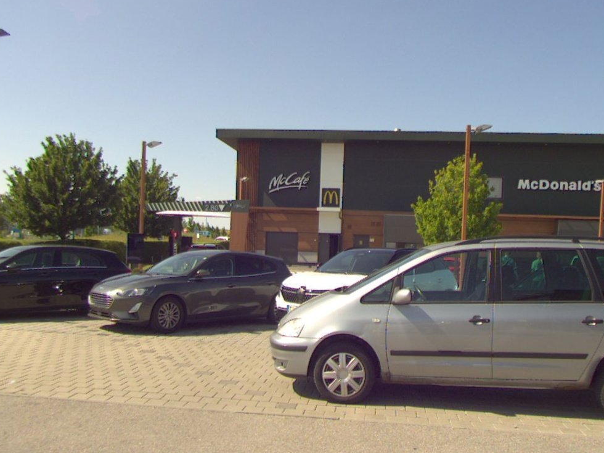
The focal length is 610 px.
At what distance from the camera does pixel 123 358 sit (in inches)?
315

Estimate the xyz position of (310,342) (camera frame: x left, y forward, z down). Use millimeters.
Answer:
(-87, 6264, 1153)

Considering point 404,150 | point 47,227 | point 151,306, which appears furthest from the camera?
point 404,150

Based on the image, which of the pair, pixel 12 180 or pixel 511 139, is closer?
pixel 12 180

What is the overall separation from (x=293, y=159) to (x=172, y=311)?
3447 cm

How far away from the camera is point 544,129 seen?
40972 mm

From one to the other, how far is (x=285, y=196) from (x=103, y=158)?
16.8m

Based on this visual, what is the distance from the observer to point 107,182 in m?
29.6

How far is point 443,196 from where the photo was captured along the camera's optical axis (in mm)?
23239

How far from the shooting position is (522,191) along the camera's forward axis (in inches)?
1674

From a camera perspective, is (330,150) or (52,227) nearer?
(52,227)

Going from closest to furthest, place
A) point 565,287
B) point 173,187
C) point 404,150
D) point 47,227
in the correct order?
point 565,287 < point 47,227 < point 173,187 < point 404,150

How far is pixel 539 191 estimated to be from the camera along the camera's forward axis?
1668 inches

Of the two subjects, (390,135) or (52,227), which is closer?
(52,227)

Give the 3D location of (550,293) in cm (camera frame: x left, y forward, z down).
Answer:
(-246, 605, 63)

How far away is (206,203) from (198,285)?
13495 mm

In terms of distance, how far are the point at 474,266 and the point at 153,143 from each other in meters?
21.9

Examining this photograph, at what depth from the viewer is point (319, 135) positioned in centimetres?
4260

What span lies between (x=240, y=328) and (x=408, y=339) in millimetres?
5702

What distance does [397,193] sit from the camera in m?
43.6

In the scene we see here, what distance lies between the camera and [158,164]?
4004cm

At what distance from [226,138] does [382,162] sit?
1132 centimetres

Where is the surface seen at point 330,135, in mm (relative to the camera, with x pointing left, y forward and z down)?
(-1981, 42477, -6023)
